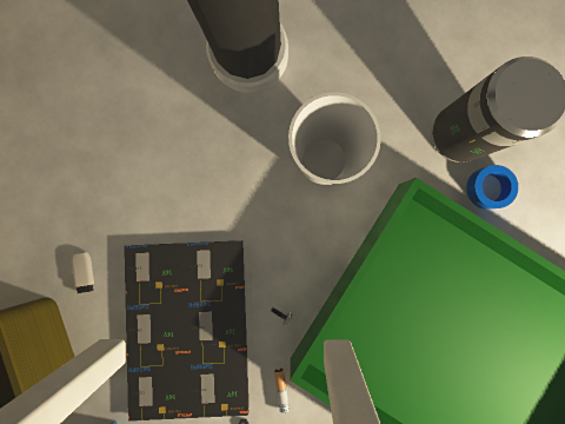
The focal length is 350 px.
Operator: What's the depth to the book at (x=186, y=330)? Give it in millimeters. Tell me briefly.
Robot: In this image, the depth of the book at (x=186, y=330) is roughly 383 millimeters.
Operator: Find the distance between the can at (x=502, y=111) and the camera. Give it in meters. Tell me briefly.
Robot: Looking through the camera, the can at (x=502, y=111) is about 0.270 meters away.
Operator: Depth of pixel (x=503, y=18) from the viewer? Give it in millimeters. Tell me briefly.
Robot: Pixel (x=503, y=18) has a depth from the camera of 396 millimeters.
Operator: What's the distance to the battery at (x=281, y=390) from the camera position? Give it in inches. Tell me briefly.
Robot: From the viewpoint of this photo, the battery at (x=281, y=390) is 14.8 inches away.
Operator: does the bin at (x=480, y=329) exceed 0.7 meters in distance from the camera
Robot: No.
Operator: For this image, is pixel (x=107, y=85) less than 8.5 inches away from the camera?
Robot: No.
